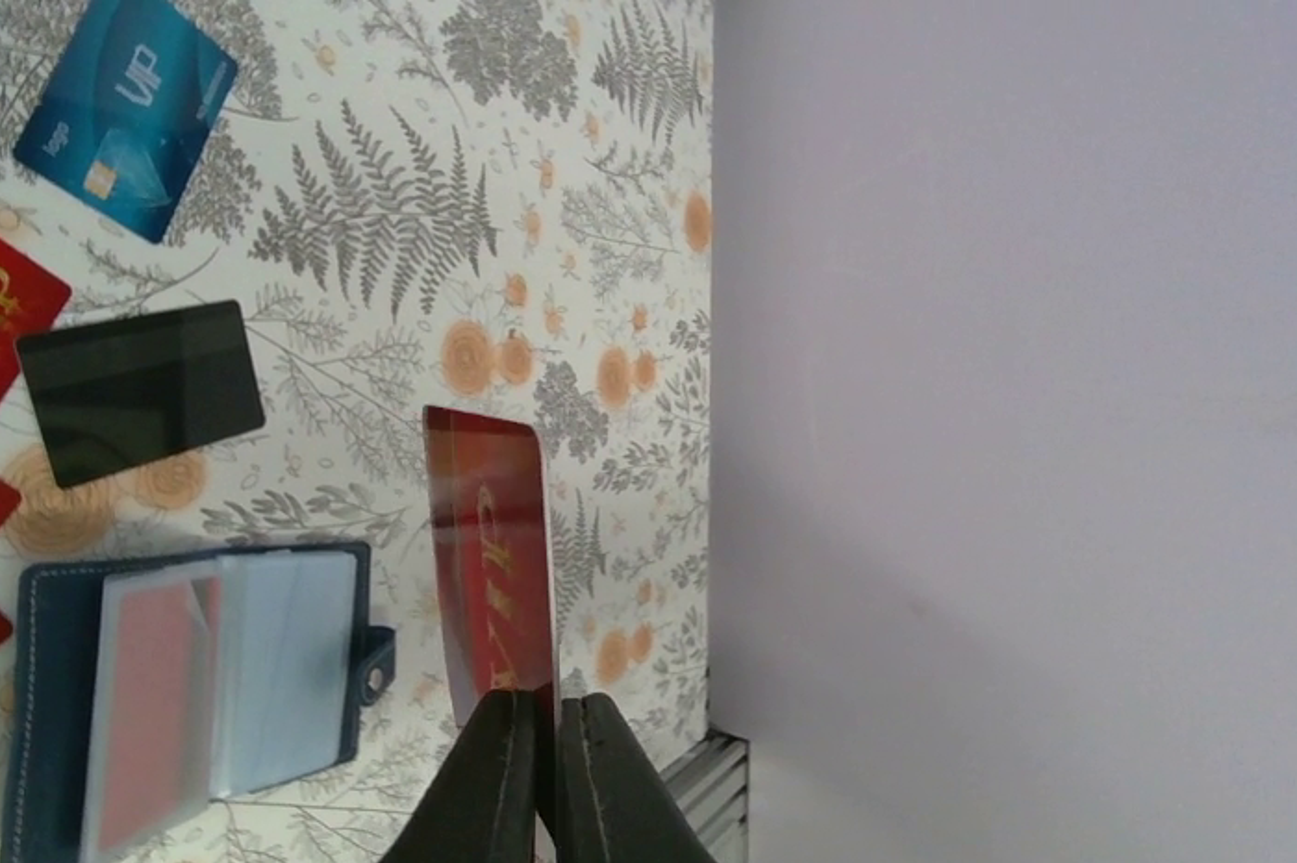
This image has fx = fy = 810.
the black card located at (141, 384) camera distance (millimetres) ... 294
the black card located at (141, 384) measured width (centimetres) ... 5
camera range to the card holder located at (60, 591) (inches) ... 10
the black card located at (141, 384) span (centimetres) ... 8
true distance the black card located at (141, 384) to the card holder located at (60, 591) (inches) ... 3
